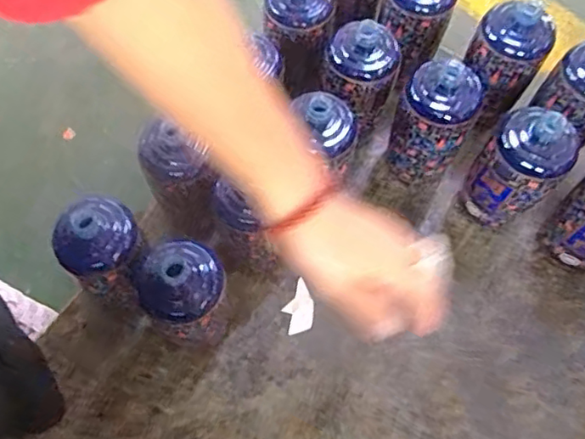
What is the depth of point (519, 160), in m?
0.615
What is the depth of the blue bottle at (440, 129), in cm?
68.1
